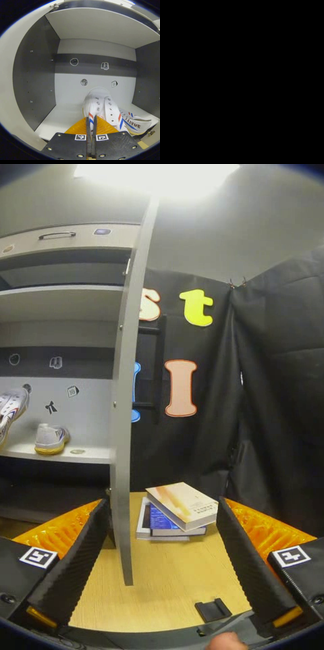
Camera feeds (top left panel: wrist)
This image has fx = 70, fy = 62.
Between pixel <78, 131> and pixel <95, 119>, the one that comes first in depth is pixel <78, 131>.
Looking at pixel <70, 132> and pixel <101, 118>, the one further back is pixel <101, 118>.
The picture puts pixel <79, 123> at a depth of four inches.
